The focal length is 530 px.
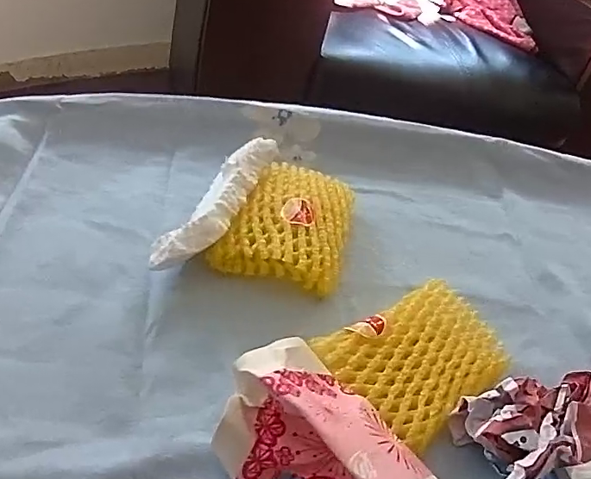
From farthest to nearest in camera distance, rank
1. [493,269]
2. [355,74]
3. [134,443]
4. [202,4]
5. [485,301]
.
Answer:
1. [355,74]
2. [202,4]
3. [493,269]
4. [485,301]
5. [134,443]

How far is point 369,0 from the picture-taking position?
970 millimetres

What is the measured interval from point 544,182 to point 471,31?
80.1cm

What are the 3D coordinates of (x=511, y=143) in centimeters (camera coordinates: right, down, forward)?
(14.9, -7.4, 35.6)

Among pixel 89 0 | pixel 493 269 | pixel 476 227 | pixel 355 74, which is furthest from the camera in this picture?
pixel 89 0

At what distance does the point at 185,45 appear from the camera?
95.2 centimetres

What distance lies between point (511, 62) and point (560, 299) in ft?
2.71

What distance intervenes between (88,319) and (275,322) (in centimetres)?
8.3

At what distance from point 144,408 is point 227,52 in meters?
0.66

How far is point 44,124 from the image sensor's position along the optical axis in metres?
0.30

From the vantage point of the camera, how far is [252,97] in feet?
2.67

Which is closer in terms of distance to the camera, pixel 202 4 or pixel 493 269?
pixel 493 269

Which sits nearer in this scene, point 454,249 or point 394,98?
point 454,249

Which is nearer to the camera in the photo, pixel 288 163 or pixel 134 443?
pixel 134 443

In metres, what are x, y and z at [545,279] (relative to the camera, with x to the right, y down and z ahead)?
(0.142, 0.020, 0.279)

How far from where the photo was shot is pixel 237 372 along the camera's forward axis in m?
0.17

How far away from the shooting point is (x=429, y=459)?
0.612 feet

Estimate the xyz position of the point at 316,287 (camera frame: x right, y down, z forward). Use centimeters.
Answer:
(0.9, 2.2, 23.9)

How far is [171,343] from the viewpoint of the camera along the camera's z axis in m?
0.21

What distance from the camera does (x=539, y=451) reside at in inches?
6.02

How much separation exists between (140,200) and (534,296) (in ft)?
0.72

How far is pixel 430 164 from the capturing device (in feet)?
1.10

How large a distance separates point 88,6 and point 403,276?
136.4 cm
